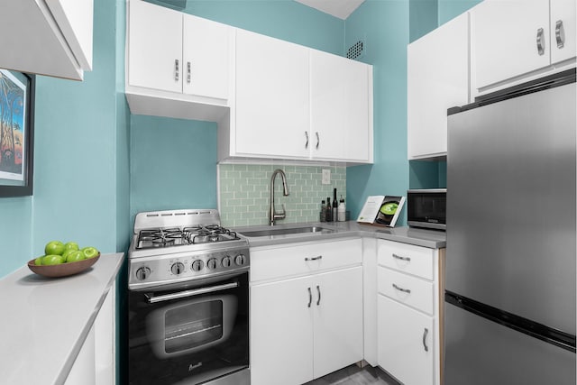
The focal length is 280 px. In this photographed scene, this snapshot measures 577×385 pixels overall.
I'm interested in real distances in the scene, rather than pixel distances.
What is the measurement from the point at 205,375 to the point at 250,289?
18.2 inches

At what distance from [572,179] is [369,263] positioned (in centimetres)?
119

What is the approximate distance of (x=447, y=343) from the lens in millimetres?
1368

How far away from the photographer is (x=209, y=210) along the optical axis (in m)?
2.10

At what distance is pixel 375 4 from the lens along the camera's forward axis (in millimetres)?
2439

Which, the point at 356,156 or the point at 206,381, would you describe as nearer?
the point at 206,381

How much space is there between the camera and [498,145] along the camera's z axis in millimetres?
1157

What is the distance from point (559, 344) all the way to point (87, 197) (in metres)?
1.92

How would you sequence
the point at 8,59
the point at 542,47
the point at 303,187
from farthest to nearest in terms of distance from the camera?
1. the point at 303,187
2. the point at 542,47
3. the point at 8,59

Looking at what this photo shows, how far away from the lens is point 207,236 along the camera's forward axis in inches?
63.7

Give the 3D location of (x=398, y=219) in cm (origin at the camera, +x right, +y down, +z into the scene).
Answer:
(88, 22, 221)

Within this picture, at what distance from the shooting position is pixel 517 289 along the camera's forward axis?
108 centimetres

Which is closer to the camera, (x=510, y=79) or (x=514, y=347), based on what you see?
(x=514, y=347)

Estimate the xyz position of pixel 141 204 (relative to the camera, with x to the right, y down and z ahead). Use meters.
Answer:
(-1.04, 0.08, 1.94)

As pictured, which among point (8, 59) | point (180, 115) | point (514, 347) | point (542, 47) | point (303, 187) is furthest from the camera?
point (303, 187)

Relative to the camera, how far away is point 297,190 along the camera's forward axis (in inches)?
98.9

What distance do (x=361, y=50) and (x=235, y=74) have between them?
1.37 meters

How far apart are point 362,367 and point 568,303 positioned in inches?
55.5

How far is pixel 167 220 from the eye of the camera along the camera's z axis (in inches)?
76.2

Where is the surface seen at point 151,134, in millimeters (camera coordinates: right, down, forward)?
(-988, -415, 1984)

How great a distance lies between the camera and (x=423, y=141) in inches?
78.4

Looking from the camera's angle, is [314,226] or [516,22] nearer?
[516,22]

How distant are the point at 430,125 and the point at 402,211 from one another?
0.67 meters
